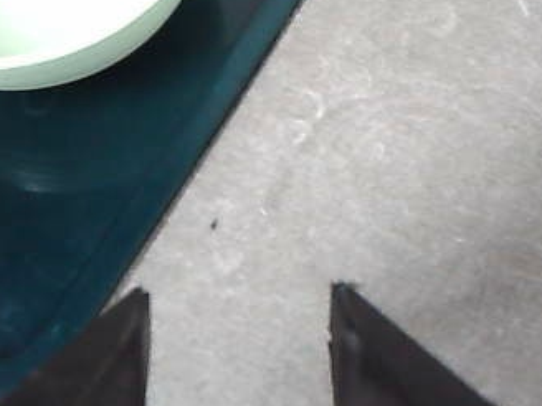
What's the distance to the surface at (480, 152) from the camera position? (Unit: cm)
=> The surface at (480, 152) appears at a camera distance of 26.9 cm.
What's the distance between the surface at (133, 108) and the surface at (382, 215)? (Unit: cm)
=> Going straight from the surface at (133, 108) to the surface at (382, 215) covers 9.7 cm.
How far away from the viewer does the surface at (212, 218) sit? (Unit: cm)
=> The z-distance from the camera to the surface at (212, 218) is 26.0 cm.
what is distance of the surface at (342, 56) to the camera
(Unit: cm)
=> The estimated depth of the surface at (342, 56) from the camera is 27.9 cm.
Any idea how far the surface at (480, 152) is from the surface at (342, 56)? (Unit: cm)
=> Measured point to point, the surface at (480, 152) and the surface at (342, 56) are 6.0 cm apart.
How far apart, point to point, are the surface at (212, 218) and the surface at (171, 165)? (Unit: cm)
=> Going straight from the surface at (212, 218) to the surface at (171, 165) covers 2.3 cm.
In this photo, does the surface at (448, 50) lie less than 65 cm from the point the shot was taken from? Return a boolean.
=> True
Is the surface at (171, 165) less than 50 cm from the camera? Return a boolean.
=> True
